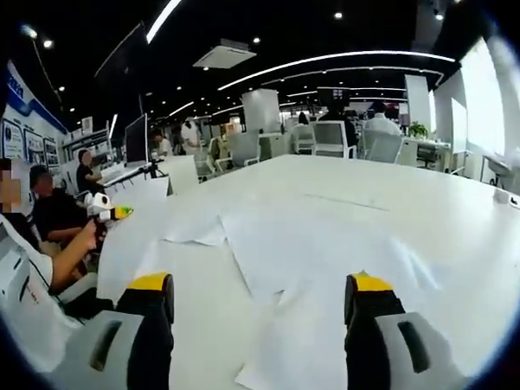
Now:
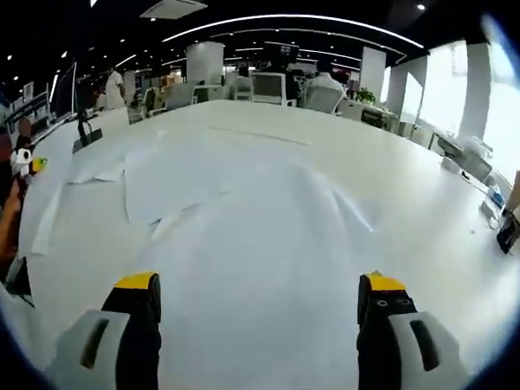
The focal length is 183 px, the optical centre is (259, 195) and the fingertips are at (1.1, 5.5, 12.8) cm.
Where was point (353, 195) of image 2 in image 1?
[424, 257]
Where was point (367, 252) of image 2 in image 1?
[436, 307]
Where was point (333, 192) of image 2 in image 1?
[409, 256]
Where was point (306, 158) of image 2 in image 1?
[381, 222]
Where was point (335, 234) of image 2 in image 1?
[415, 297]
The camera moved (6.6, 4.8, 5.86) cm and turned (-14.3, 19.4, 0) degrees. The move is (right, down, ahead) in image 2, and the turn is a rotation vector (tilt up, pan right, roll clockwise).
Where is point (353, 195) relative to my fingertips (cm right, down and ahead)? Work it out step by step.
In image 1: (424, 257)
Lens distortion: too large to triangulate
Depth ≈ 24.8 cm
Right of the camera ≈ 14.2 cm
Down from the camera ≈ 0.1 cm
From the fingertips = (right, down, depth) - fingertips = (14.2, 0.1, 24.8) - (1.1, 5.5, 12.8) = (13.1, -5.4, 12.0) cm
Between the fingers? no
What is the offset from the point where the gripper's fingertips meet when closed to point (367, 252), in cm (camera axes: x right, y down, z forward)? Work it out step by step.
In image 1: (436, 307)
Lens distortion: too large to triangulate
Depth ≈ 16.4 cm
Right of the camera ≈ 11.6 cm
Down from the camera ≈ 6.1 cm
From the fingertips = (right, down, depth) - fingertips = (11.6, 6.1, 16.4) - (1.1, 5.5, 12.8) = (10.5, 0.6, 3.6) cm
Between the fingers? no
